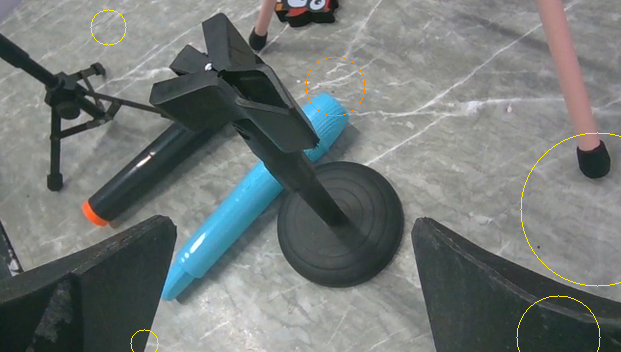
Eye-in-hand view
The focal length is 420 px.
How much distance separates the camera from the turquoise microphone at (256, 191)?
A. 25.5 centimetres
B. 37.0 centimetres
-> B
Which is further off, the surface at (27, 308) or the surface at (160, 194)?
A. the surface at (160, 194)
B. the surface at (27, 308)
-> A
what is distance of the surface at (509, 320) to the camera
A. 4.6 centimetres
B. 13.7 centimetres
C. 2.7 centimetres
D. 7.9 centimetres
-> D
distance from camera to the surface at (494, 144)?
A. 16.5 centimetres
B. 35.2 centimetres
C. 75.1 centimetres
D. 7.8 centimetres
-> B
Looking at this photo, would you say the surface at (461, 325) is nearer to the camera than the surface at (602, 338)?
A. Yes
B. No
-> B
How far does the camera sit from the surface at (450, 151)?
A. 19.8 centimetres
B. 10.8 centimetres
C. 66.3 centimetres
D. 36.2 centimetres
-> D
